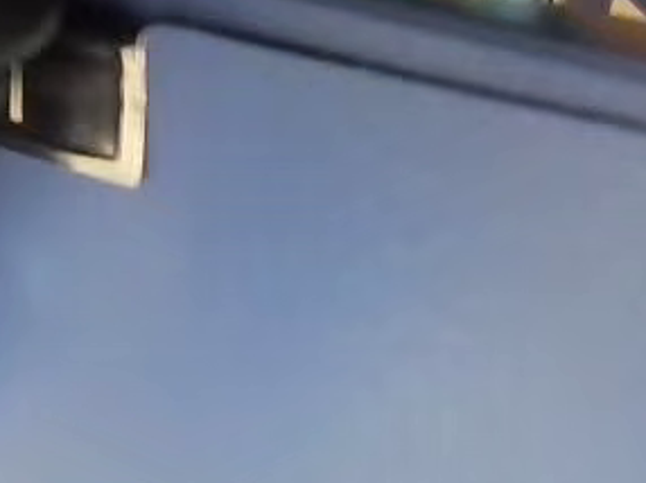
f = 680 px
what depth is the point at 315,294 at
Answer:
About 3.2 in from the camera.
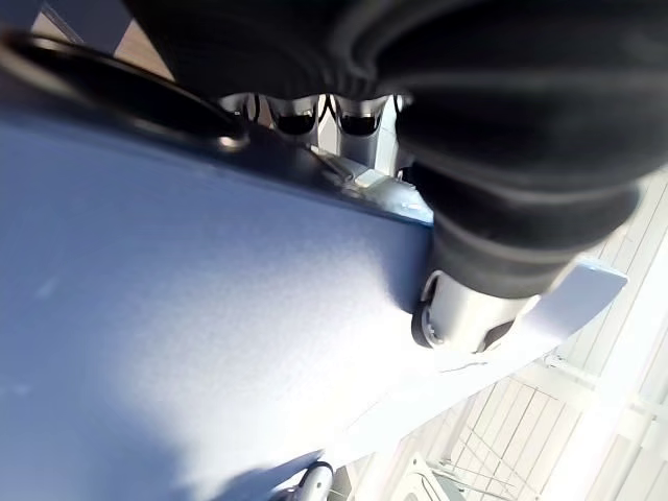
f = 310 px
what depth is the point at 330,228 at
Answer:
About 2.7 in from the camera.
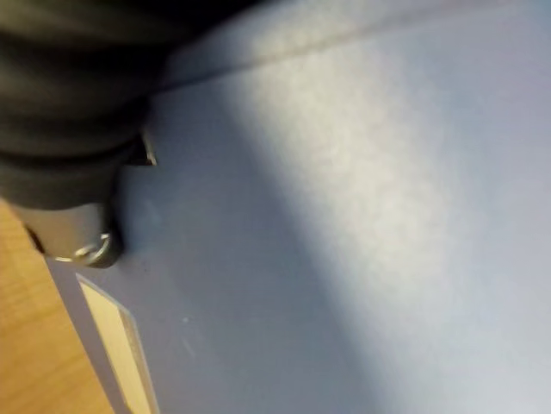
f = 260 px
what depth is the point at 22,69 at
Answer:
About 3.4 in from the camera.
